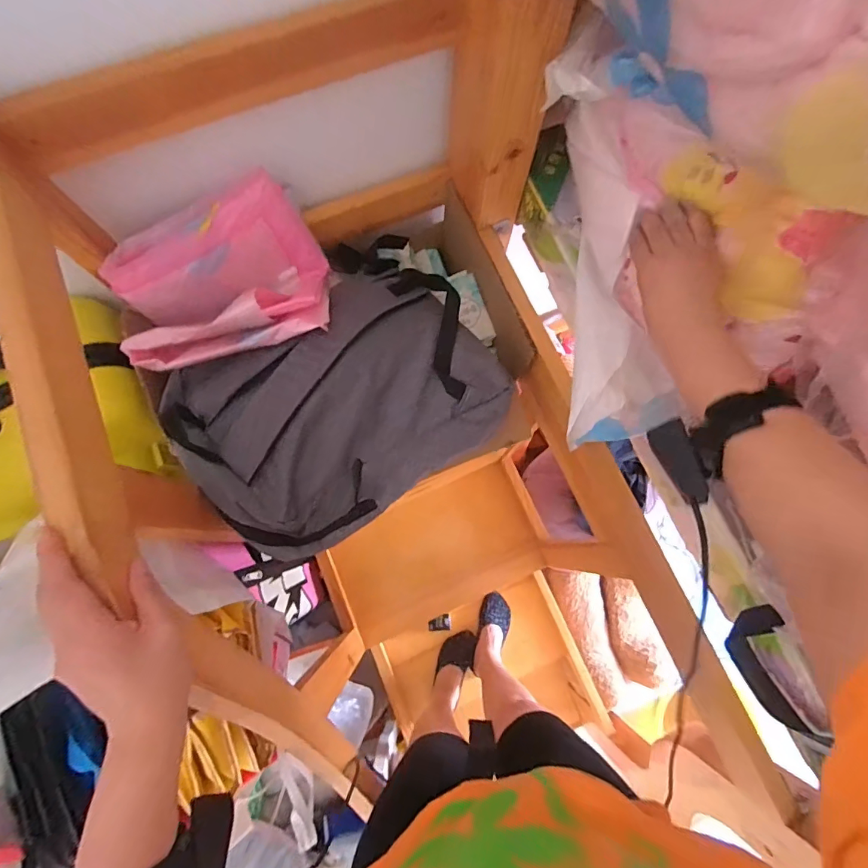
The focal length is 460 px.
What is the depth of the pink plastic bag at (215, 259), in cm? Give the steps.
Edges: (120, 348), (320, 246)
Real size: about 30.3 cm
Size in pixels = sqrt((320 - 120)^2 + (348 - 246)^2) = 225 px
Distance = focal length * real size / size in pixels = 460 * 30.3 / 225 = 61.9 cm
